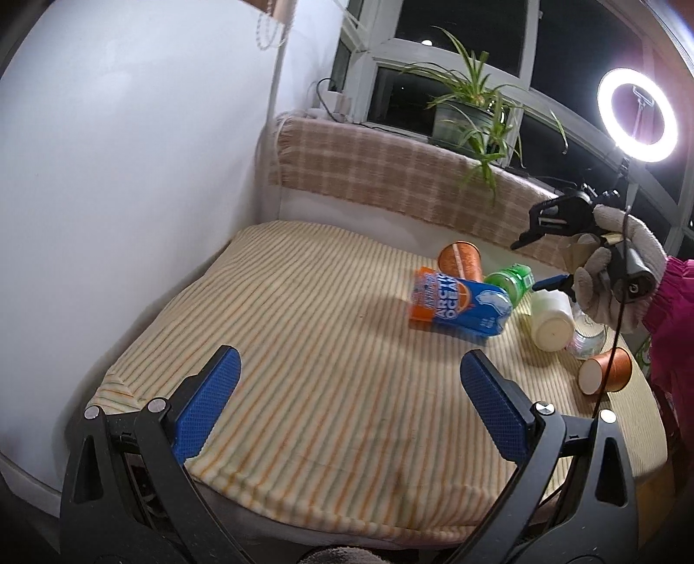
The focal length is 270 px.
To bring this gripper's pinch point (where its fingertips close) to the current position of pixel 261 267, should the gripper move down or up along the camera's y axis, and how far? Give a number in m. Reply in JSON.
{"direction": "up", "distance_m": 0.044}

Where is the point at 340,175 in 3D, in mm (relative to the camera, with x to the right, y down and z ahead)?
(-13, -178, 456)

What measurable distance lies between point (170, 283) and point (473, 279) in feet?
1.395

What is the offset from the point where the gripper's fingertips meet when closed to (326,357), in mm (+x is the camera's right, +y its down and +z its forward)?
(-20, 45, 120)

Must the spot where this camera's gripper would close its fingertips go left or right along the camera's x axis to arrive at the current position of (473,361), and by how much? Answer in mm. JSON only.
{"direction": "right", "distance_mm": 50}

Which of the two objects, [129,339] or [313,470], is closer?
[313,470]

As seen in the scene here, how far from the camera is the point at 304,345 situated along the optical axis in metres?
0.256

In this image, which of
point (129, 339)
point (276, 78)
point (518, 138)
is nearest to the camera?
point (129, 339)

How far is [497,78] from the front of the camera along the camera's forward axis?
2.581 feet

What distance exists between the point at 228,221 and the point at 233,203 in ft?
0.108

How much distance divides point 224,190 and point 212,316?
0.756ft

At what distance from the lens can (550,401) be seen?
0.229m

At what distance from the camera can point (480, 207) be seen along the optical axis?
1.398 ft

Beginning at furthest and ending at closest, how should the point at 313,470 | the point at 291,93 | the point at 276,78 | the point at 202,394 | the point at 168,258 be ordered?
the point at 291,93 → the point at 276,78 → the point at 168,258 → the point at 313,470 → the point at 202,394

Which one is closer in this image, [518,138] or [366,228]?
[366,228]

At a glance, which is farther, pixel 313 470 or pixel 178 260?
pixel 178 260

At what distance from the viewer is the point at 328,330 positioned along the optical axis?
0.281m

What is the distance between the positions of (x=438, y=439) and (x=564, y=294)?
0.310 meters

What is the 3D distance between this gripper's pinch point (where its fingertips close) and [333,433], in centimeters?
10.6

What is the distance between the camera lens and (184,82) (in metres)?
0.209

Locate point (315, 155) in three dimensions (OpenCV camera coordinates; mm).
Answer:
(-57, -214, 445)

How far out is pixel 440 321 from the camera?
299 mm

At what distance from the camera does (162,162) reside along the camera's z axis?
0.783 ft

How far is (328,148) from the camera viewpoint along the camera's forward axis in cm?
43.3

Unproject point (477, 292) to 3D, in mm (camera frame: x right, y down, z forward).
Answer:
(153, 20, 288)

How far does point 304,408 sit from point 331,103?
638 mm

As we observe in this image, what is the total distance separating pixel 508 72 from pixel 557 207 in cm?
109.0
